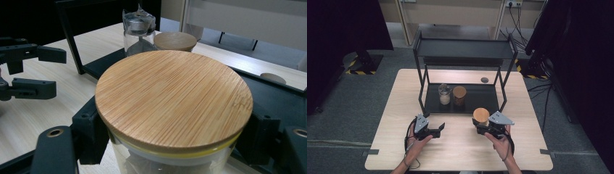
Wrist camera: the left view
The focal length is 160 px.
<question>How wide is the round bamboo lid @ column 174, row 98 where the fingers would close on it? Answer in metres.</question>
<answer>The round bamboo lid @ column 174, row 98: about 0.055 metres.</answer>
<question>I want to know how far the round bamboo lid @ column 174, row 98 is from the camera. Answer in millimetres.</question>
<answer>Roughly 56 millimetres.</answer>
